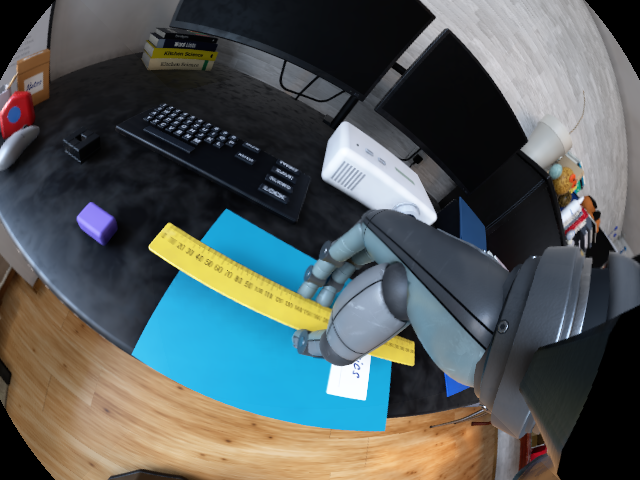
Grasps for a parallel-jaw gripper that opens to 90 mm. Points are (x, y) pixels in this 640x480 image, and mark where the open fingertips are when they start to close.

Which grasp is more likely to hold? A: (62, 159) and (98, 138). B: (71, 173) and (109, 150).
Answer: A

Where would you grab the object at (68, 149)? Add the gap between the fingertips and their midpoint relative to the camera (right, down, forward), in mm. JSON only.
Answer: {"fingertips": [[56, 158], [100, 137]], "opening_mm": 87, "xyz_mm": [-369, -142, 154]}

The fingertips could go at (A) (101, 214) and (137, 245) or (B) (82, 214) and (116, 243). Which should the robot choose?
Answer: B

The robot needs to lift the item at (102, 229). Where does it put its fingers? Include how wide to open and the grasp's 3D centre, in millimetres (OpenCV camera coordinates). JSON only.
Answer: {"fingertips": [[85, 245], [110, 212]], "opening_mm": 52, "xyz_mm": [-245, -13, 147]}

